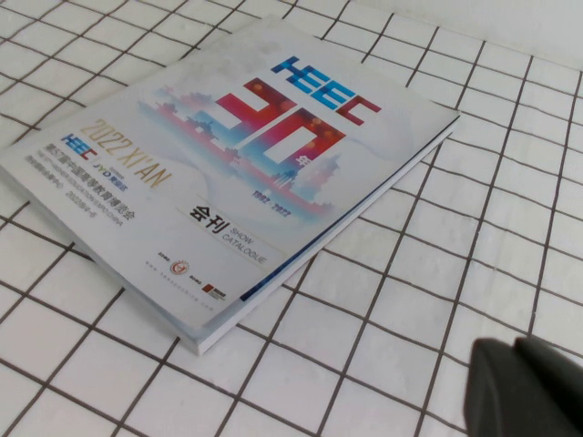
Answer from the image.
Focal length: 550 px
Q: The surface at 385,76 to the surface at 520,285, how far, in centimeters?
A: Around 22.8 centimeters
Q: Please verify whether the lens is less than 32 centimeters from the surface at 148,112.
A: No
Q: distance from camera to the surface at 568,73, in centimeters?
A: Around 56.6 centimeters
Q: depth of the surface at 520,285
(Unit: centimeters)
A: Around 38.8 centimeters
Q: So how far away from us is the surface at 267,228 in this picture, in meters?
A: Around 0.374 meters
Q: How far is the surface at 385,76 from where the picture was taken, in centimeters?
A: Around 50.9 centimeters
